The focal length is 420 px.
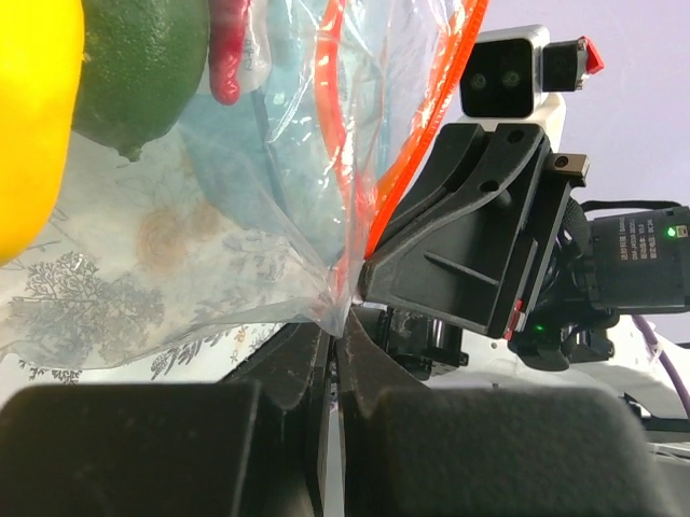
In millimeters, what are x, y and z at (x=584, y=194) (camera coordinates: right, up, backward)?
(383, 105, -647)

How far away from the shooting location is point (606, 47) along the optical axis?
0.572 meters

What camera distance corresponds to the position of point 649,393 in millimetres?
391

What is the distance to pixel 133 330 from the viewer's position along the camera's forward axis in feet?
0.726

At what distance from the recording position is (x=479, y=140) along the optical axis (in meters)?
0.211

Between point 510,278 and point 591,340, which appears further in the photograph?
point 591,340

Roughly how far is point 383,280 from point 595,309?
0.644 feet

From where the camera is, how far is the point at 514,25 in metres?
0.599

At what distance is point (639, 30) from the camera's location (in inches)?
21.90

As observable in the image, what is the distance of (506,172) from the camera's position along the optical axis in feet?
0.605

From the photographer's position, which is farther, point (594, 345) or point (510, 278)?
point (594, 345)

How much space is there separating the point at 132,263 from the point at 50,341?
5.5 cm

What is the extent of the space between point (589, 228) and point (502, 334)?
101 mm

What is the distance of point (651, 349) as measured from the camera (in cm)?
35.6

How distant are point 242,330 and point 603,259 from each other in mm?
246

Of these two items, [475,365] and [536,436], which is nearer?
[536,436]

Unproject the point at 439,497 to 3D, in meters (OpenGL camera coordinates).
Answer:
(0.007, -0.016, -0.028)
